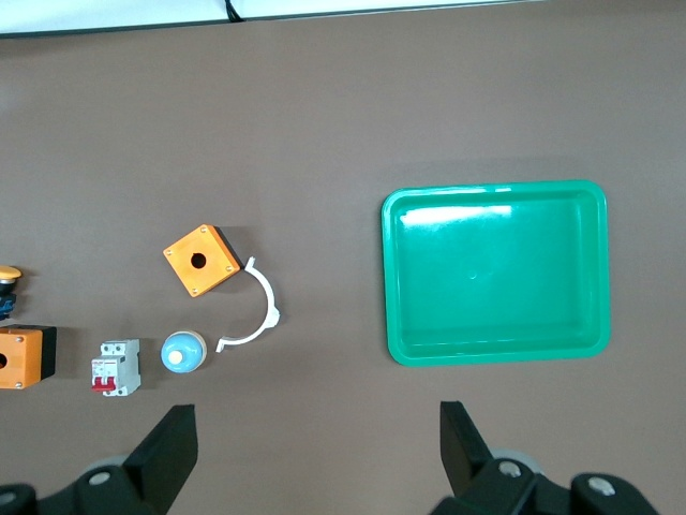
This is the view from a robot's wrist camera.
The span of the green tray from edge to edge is 13.1 inches.
